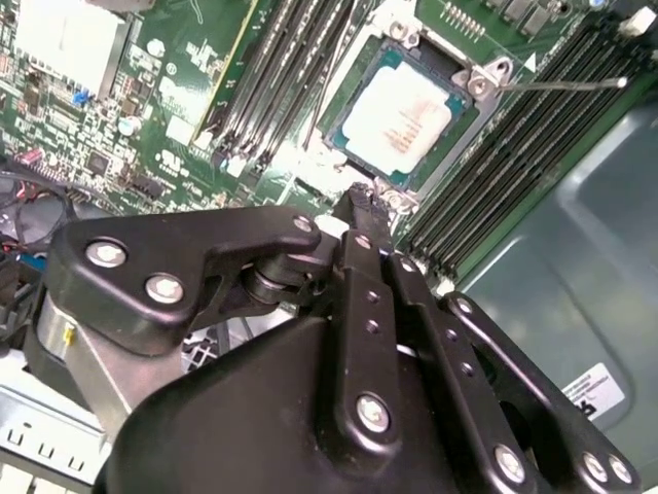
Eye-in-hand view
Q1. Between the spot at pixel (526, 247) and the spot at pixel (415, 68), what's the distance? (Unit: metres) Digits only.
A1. 0.108

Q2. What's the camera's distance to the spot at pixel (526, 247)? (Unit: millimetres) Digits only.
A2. 214

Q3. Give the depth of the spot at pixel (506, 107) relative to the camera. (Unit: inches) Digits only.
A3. 7.9

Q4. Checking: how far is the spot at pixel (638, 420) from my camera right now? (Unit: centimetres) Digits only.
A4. 12.3

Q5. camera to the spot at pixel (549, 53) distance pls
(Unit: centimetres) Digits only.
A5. 18.6

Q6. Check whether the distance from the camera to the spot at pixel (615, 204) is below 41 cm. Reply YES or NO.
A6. YES.

